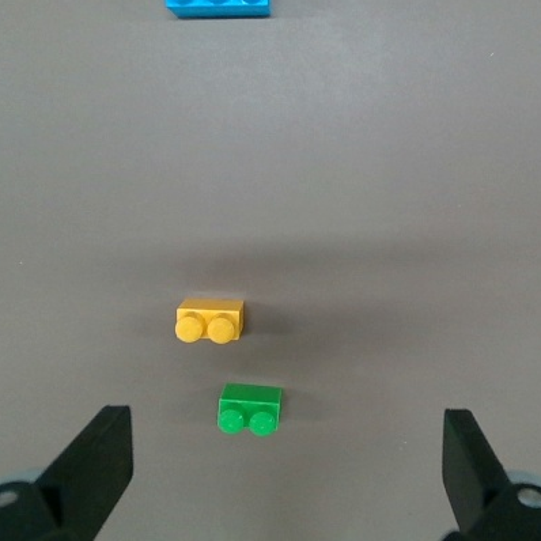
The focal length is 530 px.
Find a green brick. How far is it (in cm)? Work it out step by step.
Pixel: (252, 408)
Edge pixels: (217, 408), (280, 411)
Size in the image = √((280 − 217)² + (411 − 408)²) = 63 px
True size ≈ 6.4 cm
Distance from the camera = focal length × true size ÷ size in the image = 530 × 6.4 ÷ 63 = 53.8 cm
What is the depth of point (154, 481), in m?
0.596
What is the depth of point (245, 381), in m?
0.581
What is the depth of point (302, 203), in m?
0.552
